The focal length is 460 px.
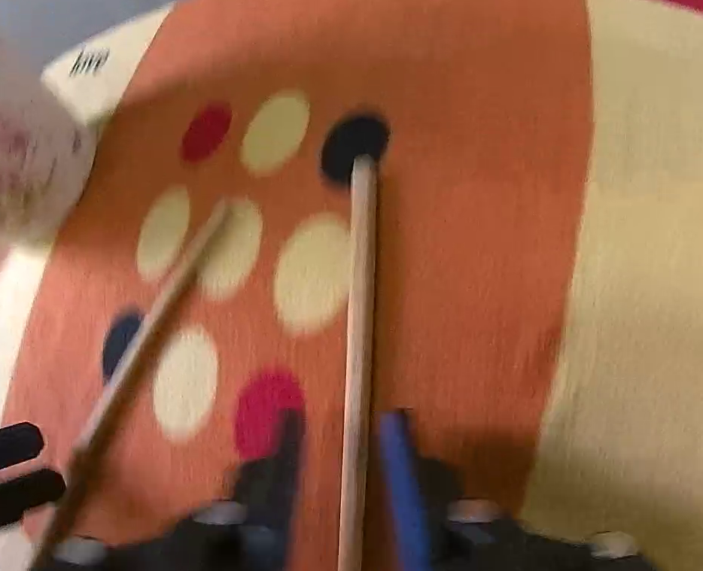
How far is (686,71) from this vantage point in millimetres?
141

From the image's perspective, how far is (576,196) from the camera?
14.2cm

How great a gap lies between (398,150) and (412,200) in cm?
2.3

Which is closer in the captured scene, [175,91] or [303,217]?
[303,217]

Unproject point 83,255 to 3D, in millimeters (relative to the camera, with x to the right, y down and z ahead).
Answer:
(-139, -17, 213)

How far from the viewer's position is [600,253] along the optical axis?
13.4cm

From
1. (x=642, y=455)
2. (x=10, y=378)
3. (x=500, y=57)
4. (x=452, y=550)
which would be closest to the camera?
(x=452, y=550)

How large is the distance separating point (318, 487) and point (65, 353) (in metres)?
0.146

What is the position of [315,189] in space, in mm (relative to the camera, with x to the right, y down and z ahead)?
(-14, -37, 176)

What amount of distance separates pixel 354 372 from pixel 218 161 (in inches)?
4.62

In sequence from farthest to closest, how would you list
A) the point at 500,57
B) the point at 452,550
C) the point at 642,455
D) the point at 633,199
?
1. the point at 500,57
2. the point at 633,199
3. the point at 642,455
4. the point at 452,550

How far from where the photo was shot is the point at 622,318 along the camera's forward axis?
0.125 meters

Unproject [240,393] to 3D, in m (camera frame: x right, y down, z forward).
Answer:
(-0.039, 0.038, 0.158)

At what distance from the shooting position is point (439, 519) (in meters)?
0.076

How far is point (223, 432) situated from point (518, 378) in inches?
4.00

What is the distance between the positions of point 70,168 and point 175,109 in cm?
6.9

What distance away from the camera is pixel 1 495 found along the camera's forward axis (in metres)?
0.111

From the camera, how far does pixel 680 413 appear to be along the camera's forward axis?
0.110 meters

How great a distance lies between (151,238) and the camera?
19.8cm

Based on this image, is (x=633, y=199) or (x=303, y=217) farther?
(x=303, y=217)

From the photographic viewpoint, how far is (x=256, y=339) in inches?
6.40

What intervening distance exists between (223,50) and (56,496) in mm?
234

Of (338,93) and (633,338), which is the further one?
(338,93)
